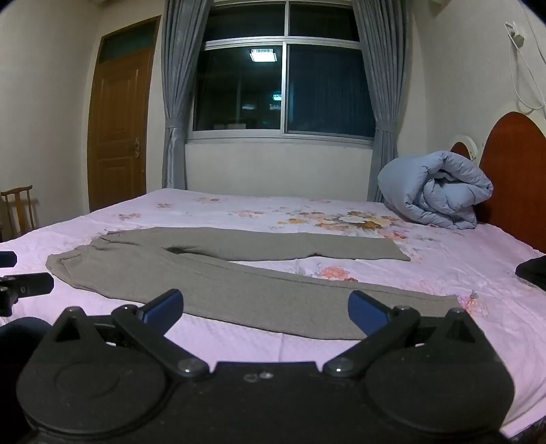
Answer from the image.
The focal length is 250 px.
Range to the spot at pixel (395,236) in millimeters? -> 771
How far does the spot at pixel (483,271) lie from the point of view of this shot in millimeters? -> 493
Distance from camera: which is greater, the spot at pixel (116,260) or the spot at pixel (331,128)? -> spot at pixel (331,128)
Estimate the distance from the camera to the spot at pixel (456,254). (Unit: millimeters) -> 609
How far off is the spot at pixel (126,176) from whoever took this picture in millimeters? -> 2082
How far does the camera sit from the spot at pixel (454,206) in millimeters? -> 884
